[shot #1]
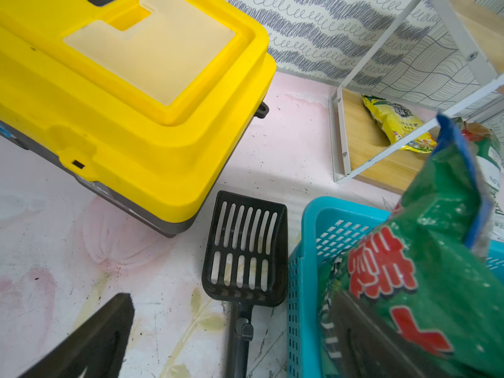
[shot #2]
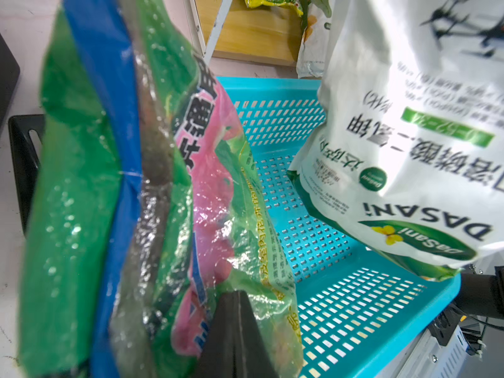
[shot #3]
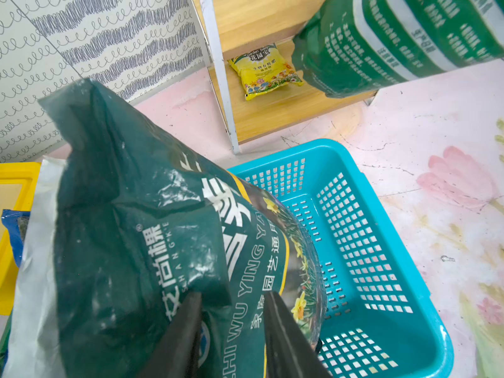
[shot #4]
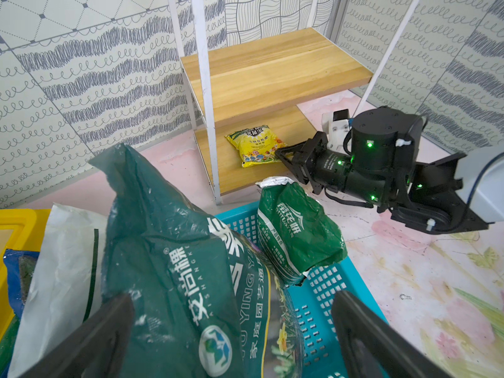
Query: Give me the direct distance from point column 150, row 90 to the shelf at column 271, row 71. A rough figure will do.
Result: About 31 centimeters.
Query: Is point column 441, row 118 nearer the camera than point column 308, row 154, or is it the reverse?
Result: Point column 308, row 154.
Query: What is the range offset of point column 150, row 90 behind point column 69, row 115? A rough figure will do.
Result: About 7 centimeters.
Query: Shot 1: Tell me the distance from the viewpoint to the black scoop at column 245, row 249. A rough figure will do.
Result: About 27 centimeters.
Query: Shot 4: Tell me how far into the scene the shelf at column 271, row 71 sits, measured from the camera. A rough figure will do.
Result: About 37 centimeters.
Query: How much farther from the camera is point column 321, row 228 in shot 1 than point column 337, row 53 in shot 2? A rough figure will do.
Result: 9 centimeters.
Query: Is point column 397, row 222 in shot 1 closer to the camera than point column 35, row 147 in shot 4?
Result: Yes.
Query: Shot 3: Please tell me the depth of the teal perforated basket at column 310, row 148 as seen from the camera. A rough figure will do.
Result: About 30 centimeters.
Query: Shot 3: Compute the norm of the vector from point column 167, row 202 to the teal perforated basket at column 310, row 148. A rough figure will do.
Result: About 24 centimeters.
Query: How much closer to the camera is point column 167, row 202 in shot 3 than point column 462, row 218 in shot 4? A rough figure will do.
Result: 16 centimeters.
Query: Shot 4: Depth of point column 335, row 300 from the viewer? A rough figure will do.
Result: About 10 centimeters.
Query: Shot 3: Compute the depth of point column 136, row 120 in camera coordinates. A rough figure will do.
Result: About 9 centimeters.
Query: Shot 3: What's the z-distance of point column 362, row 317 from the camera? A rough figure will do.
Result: About 31 centimeters.
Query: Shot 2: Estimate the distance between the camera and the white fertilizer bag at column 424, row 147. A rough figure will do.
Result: About 14 centimeters.
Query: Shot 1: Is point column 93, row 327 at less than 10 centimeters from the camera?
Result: Yes.
